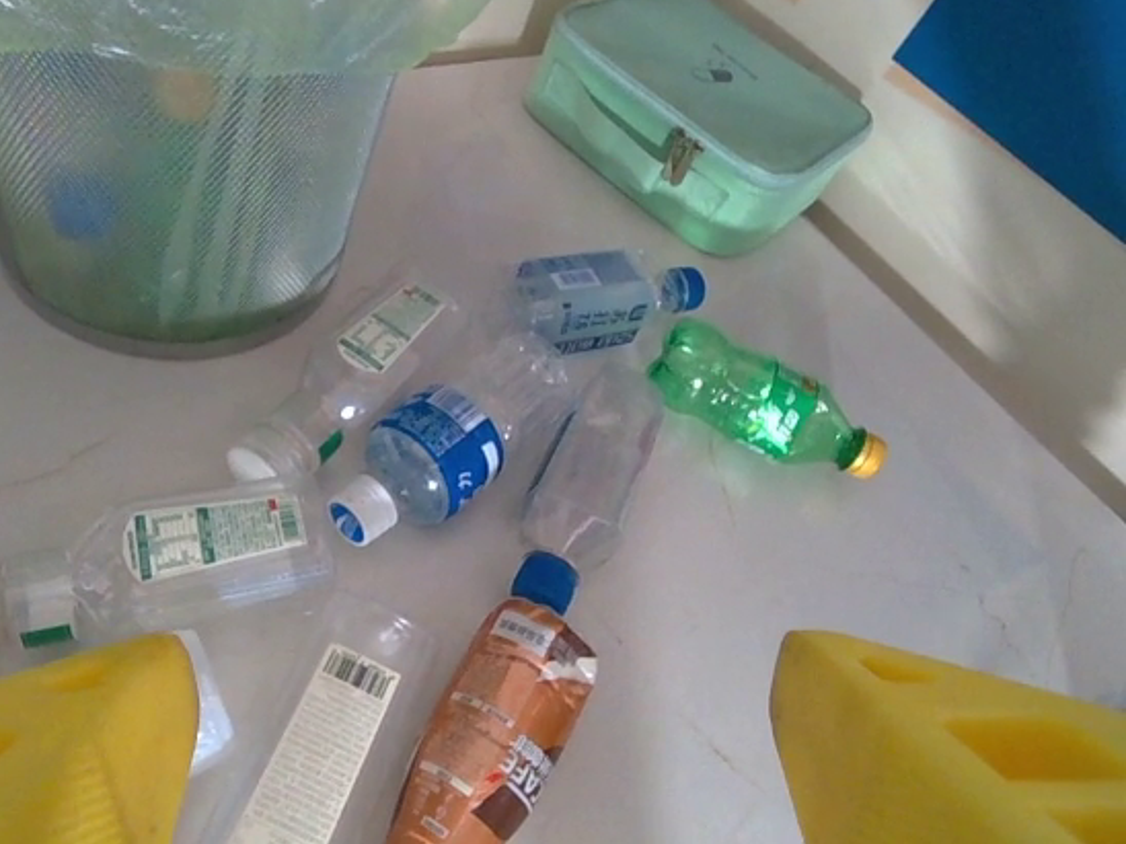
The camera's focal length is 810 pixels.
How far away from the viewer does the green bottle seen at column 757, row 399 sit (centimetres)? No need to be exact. 52cm.
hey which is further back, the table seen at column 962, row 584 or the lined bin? The table.
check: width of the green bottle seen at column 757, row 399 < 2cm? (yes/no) No.
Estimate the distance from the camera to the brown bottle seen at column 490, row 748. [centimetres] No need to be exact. 33cm.
